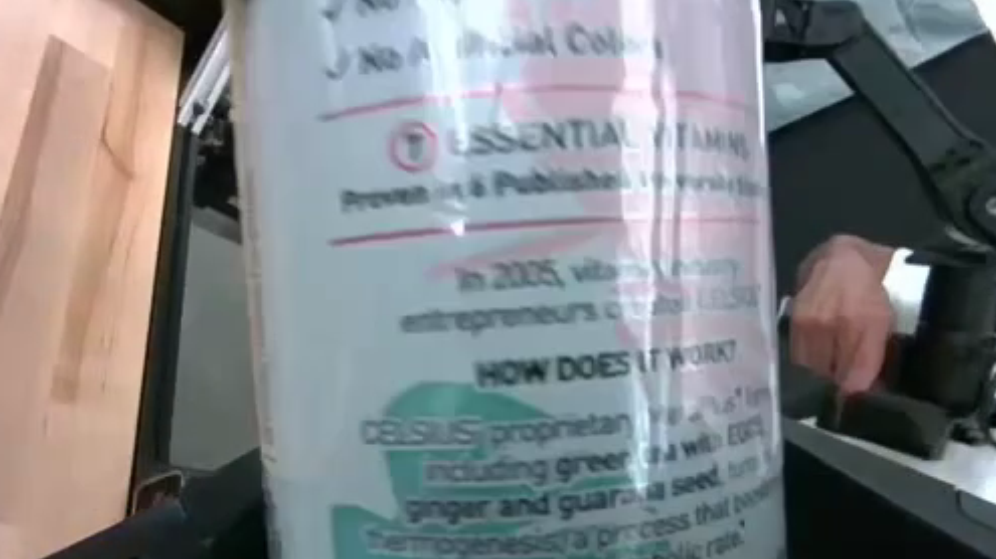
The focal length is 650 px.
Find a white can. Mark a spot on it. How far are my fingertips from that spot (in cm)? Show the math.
Where the fingertips would meet: pixel (551, 443), depth: about 11.0 cm
White can: pixel (508, 342), depth: about 6.0 cm
Forward = object depth - fingertip depth = 6.0 - 11.0 = -5.0 cm
Right of the fingertips: about -0.9 cm
Down from the fingertips: about -1.8 cm
Total distance = sqrt(forward^2 + right^2 + down^2) = sqrt((-5.0)^2 + (-0.9)^2 + (-1.8)^2) = 5.4 cm
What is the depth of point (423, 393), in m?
0.060
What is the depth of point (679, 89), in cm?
6.4
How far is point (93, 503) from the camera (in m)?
0.361
